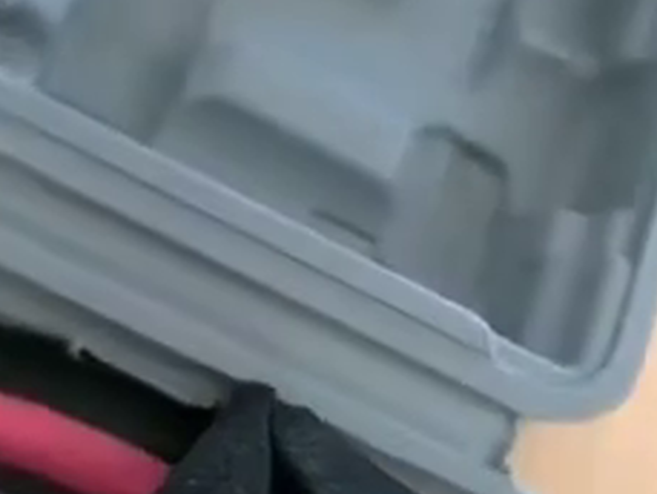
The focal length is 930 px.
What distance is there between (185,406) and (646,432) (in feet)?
0.264

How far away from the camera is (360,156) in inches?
5.55

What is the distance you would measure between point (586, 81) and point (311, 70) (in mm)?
46

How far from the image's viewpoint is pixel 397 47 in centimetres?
15.0

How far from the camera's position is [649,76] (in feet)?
0.503

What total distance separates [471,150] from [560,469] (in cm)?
5.0

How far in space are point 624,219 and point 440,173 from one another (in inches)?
1.03

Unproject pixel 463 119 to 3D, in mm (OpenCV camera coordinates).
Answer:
(19, -19, 150)

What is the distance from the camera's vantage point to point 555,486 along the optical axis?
0.481 feet

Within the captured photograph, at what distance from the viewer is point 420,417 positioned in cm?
12.0

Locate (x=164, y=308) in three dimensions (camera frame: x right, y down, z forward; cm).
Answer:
(-2.0, 0.7, 10.9)

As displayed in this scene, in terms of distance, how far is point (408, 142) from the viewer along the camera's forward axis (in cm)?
14.6

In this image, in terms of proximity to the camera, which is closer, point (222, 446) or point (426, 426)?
point (222, 446)

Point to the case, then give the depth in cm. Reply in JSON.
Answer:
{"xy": [170, 56], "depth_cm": 13.5}

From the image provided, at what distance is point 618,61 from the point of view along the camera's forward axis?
0.159m

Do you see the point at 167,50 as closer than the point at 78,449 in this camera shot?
No

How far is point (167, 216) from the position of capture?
110 mm
